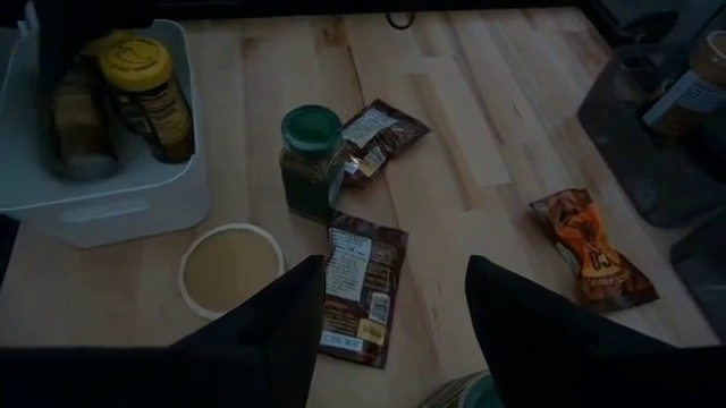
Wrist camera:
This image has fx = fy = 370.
Relative to the fingertips, is the green-lid jar at pixel (311, 159) or the brown packet at pixel (362, 288) nearer? The green-lid jar.
